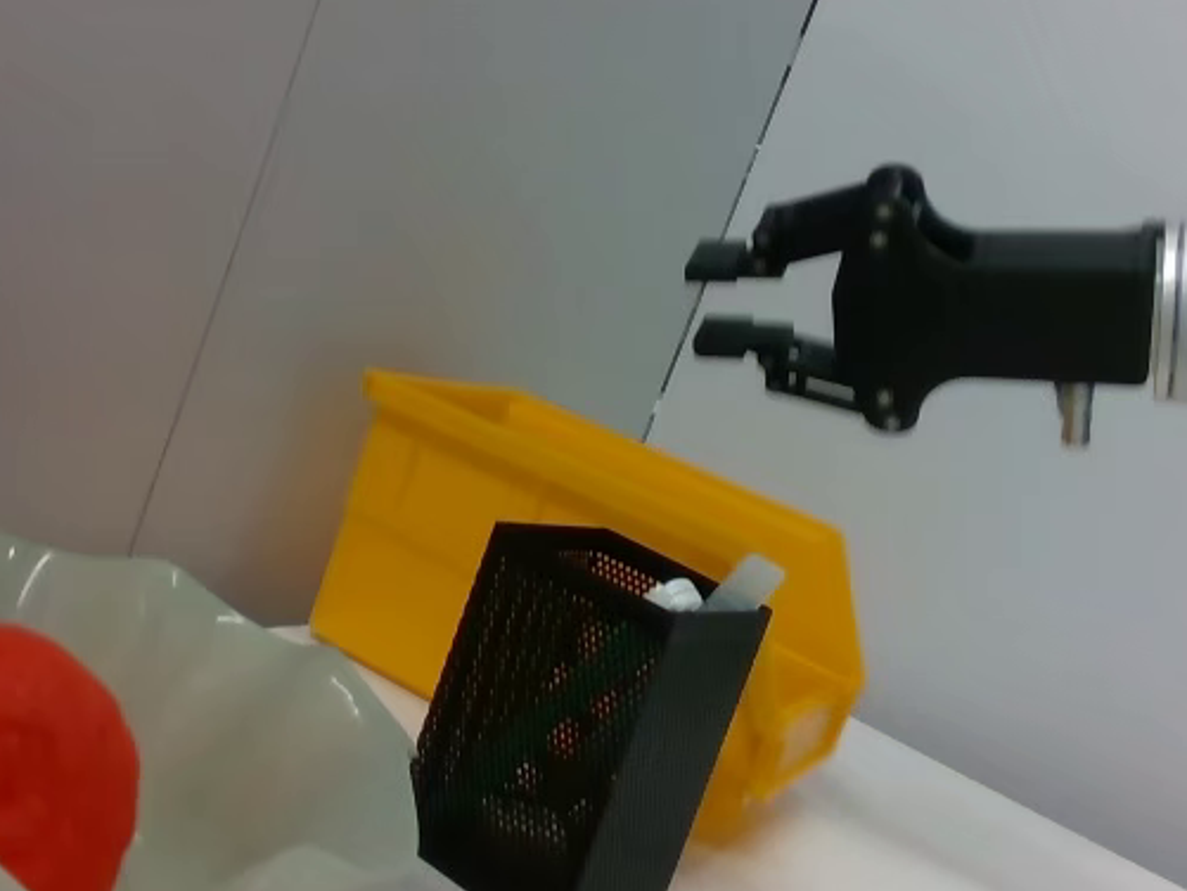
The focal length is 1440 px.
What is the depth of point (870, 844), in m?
0.631
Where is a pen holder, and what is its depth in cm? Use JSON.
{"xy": [586, 702], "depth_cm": 43.4}
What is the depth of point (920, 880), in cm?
60.9
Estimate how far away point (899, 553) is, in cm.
86.7
